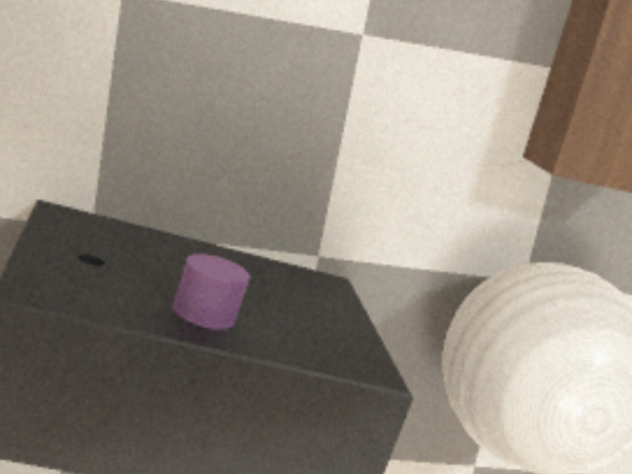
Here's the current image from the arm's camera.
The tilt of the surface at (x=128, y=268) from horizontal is 90°.
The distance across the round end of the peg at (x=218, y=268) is 0.4in.
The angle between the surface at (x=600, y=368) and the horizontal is 26°.
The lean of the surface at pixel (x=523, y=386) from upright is 51°.
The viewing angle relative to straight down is 22°.
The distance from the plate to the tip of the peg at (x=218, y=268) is 0.3in.
